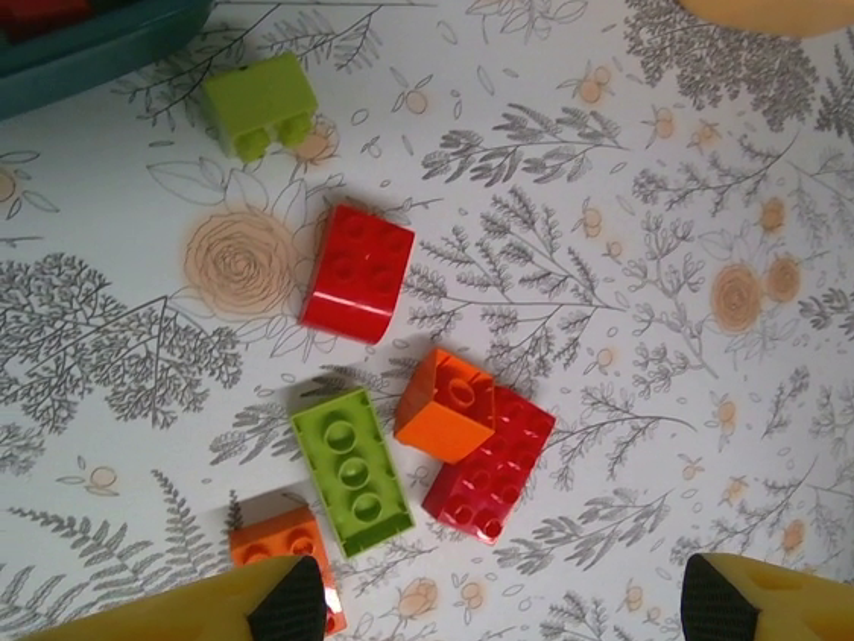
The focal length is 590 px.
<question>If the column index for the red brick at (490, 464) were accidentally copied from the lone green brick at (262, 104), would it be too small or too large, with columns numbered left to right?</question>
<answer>too small</answer>
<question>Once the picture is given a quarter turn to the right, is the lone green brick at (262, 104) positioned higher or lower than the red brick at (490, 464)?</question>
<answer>higher</answer>
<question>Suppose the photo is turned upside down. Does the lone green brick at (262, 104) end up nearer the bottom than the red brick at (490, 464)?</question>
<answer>yes</answer>
